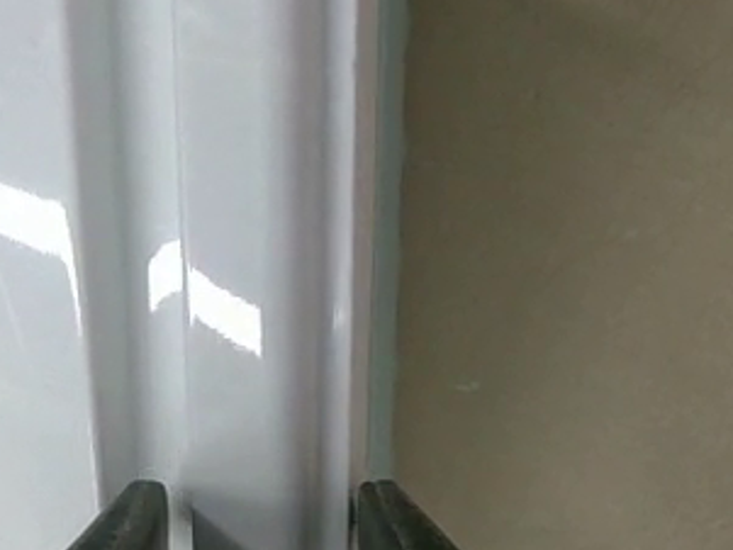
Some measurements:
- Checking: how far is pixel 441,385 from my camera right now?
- Approx. 296 mm.
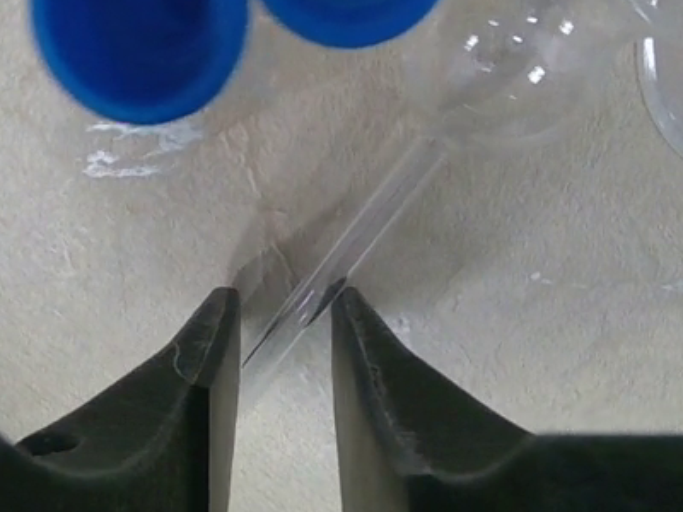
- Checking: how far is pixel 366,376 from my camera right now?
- Approx. 98 mm.
